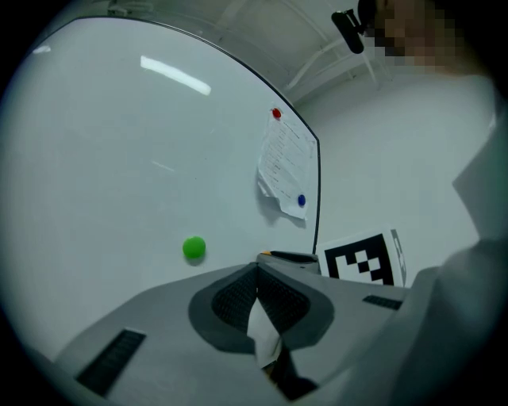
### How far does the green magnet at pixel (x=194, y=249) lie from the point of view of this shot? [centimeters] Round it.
14 cm

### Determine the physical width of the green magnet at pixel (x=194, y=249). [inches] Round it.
1 in

